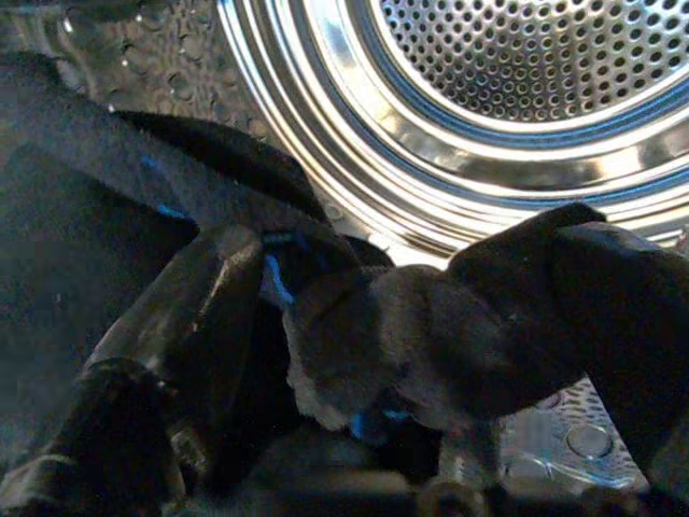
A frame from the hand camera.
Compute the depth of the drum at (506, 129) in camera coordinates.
roughly 432 mm
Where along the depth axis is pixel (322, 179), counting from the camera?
roughly 488 mm
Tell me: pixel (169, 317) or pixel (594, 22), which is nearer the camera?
pixel (169, 317)
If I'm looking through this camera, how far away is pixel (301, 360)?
roughly 112 mm
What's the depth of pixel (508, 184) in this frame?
roughly 440 mm
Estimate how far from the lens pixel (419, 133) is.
roughly 465 mm
